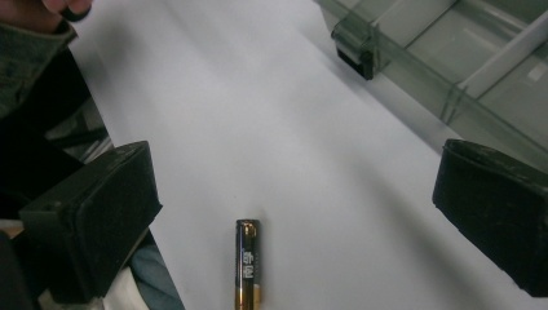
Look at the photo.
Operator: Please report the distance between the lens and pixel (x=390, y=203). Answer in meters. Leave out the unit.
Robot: 0.146
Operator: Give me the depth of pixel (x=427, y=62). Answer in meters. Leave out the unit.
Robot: 0.156
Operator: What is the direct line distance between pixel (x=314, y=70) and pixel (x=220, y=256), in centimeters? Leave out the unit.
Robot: 13.4
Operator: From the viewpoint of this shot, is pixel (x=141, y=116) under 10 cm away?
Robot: No.
